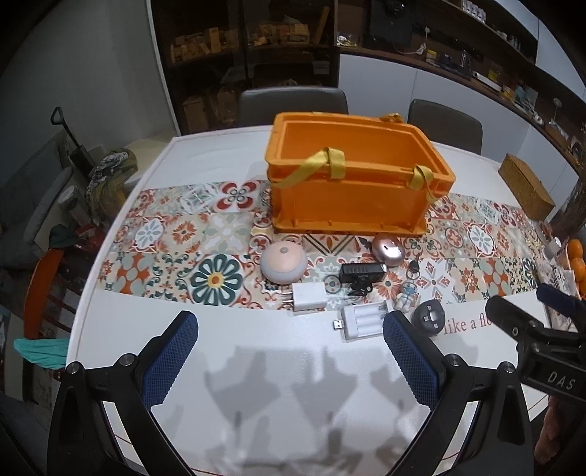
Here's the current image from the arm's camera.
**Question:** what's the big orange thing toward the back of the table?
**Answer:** It's an open rectangular storage bin with yellowish handles.

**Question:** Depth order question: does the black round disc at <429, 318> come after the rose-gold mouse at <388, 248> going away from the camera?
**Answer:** no

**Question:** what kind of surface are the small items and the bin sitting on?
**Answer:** They're on a white table with a band of patterned tile design across it.

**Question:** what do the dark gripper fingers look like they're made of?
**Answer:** They look like black plastic with ribbed, rubbery-looking inner faces.

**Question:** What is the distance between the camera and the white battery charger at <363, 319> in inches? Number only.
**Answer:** 11.8

